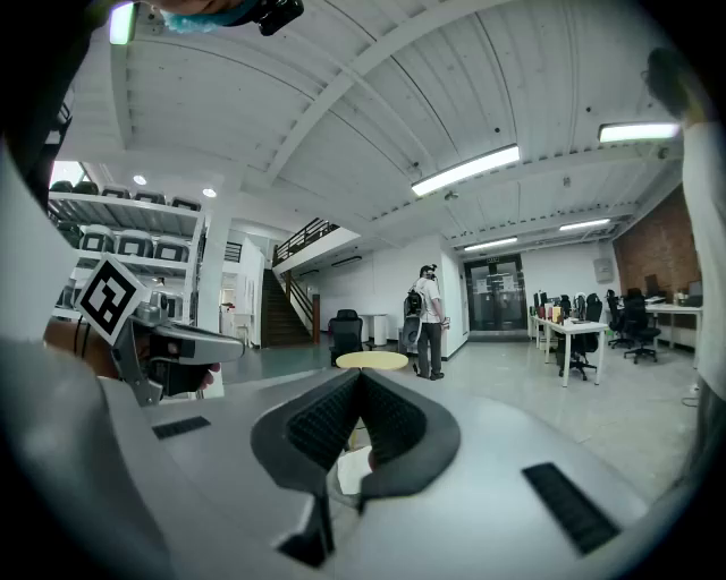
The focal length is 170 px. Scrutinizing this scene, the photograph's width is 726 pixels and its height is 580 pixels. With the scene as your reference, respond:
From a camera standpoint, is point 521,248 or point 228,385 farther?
point 521,248

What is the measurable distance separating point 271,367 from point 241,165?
271.1cm

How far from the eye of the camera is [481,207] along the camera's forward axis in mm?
2541

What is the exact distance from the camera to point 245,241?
5.518 meters

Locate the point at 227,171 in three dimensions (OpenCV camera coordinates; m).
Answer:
(-1.590, -1.337, 1.442)

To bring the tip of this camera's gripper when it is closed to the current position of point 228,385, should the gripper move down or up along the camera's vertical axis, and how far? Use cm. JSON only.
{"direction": "down", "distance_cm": 102.2}

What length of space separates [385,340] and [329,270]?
332.5 centimetres

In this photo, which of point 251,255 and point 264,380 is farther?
point 251,255

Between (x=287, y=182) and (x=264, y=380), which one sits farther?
(x=287, y=182)

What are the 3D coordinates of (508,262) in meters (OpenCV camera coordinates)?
(4.283, -0.716, 4.160)

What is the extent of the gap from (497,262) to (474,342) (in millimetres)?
2518

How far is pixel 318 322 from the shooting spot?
4.282 m

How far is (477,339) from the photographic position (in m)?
4.595

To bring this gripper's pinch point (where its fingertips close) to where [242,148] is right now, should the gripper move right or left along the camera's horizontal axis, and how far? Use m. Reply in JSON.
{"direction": "left", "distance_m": 1.368}

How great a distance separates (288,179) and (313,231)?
3.195 m

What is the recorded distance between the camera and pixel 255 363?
2.240 m

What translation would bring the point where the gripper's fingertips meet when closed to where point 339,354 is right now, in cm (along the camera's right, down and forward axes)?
(-32.4, 86.2, 209.4)

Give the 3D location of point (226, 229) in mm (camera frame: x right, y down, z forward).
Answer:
(-1458, -603, 1469)

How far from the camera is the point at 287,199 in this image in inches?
81.98

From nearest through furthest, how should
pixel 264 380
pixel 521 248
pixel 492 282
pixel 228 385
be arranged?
1. pixel 228 385
2. pixel 264 380
3. pixel 521 248
4. pixel 492 282

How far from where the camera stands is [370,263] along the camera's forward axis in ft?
15.790

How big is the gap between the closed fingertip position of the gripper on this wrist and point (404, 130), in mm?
2081

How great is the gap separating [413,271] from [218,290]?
3604 mm

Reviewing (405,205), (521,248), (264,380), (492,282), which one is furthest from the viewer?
(492,282)

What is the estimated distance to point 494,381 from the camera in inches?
74.97

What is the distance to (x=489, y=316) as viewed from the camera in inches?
174.76

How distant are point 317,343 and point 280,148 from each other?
3.849 meters
